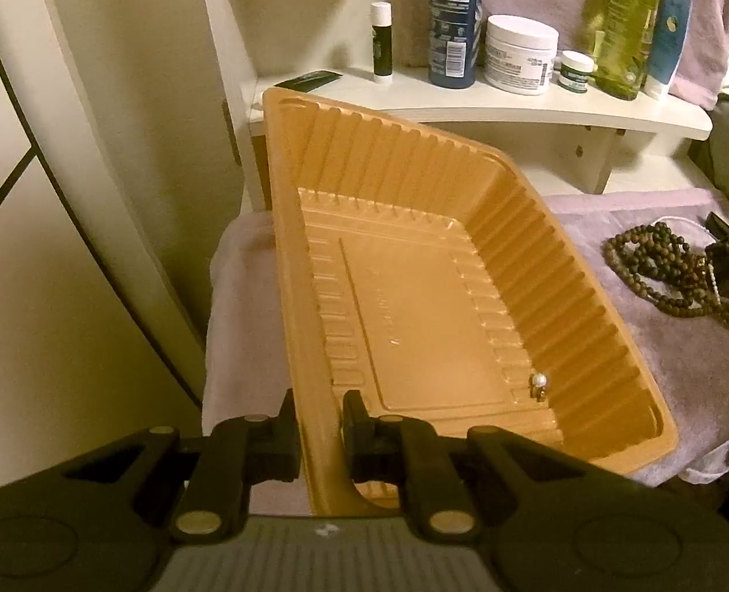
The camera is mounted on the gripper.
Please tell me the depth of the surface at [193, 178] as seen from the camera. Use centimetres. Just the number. 45.4
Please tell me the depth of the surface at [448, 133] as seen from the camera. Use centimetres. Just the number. 31.4
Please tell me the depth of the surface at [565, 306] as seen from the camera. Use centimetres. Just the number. 26.0
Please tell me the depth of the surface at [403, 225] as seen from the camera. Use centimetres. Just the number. 32.1
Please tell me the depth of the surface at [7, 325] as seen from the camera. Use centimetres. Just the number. 27.4
